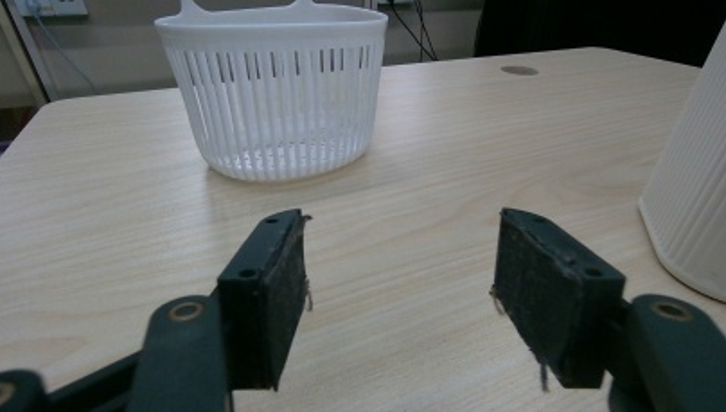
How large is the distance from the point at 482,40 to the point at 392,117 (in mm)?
1252

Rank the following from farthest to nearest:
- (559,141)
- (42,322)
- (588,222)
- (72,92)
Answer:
(72,92)
(559,141)
(588,222)
(42,322)

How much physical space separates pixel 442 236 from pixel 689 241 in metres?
0.116

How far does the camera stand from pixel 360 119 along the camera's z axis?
26.2 cm

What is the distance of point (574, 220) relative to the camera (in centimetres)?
23.8

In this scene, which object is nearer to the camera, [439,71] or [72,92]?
[439,71]

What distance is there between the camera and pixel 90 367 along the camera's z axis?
0.468 ft

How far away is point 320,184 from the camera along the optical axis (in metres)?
0.266

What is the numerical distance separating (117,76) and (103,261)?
1.490m

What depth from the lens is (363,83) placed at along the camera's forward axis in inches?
9.76

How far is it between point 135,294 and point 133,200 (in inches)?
3.48

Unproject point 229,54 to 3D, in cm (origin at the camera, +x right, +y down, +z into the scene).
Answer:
(-7.2, -8.1, 21.0)

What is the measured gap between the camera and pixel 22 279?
0.601ft

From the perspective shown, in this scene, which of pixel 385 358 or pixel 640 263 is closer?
pixel 385 358

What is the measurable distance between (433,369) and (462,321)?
2.9 centimetres

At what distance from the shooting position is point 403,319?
167mm

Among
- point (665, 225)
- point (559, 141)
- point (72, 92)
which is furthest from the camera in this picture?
point (72, 92)

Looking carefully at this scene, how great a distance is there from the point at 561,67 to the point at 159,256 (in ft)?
2.002

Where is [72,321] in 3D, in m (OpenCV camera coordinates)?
(-0.121, 0.048, 0.163)

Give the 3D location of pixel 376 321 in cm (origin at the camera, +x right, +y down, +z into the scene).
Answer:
(0.6, 4.9, 16.6)

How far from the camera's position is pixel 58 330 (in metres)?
0.159

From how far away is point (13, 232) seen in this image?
0.212 metres

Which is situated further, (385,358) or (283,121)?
(283,121)
